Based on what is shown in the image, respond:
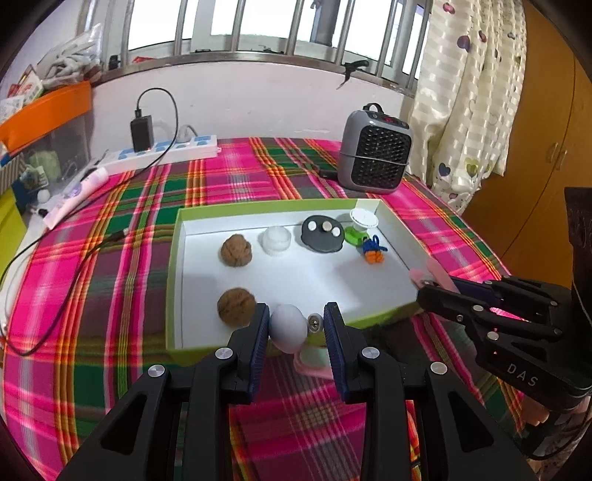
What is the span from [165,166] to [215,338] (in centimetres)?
33.7

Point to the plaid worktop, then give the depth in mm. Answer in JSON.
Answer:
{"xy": [110, 296], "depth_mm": 158}

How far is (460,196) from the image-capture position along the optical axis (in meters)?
0.693

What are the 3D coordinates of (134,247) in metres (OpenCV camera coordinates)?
(-0.176, -0.005, 0.203)

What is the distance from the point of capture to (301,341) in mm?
107

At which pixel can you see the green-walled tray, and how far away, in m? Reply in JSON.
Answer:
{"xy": [259, 209], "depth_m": 0.231}

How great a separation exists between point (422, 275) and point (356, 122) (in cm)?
24.0

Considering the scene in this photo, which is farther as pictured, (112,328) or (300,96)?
(300,96)

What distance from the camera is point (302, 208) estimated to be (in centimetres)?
24.7

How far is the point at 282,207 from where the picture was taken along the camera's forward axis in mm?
238

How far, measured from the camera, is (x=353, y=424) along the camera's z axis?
0.400ft

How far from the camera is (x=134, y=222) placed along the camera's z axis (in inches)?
9.01

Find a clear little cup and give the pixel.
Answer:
(276, 239)

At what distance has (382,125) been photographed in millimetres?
273

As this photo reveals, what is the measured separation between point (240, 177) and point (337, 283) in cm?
22.0

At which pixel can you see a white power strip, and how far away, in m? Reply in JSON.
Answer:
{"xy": [186, 152], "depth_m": 0.353}

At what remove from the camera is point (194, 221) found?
0.217m

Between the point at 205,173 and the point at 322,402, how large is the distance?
346 mm

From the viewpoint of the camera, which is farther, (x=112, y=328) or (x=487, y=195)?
(x=487, y=195)

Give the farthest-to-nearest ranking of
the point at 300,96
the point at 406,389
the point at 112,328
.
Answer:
the point at 300,96 → the point at 112,328 → the point at 406,389

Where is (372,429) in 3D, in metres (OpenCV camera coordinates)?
(0.021, 0.047, 0.045)
